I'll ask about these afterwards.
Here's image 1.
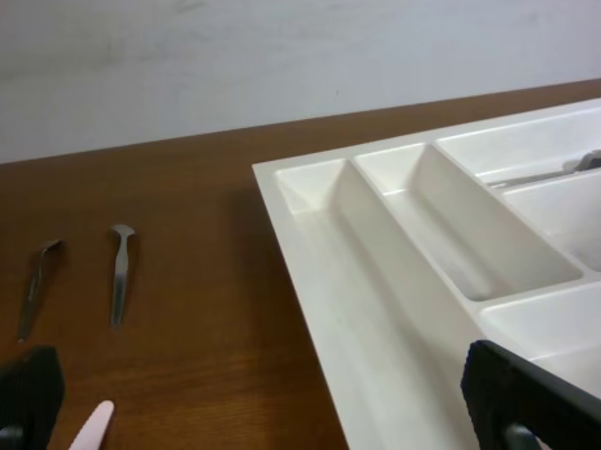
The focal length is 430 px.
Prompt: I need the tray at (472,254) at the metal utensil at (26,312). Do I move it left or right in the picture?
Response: Left

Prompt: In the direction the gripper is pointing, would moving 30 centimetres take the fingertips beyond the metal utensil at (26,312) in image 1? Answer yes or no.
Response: Yes

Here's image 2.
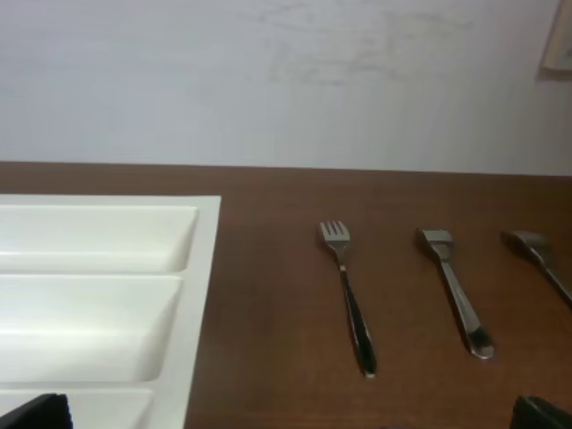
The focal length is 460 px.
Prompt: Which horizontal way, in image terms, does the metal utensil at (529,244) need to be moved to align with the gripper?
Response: Left

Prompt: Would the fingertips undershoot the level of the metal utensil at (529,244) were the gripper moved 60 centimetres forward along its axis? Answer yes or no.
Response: No

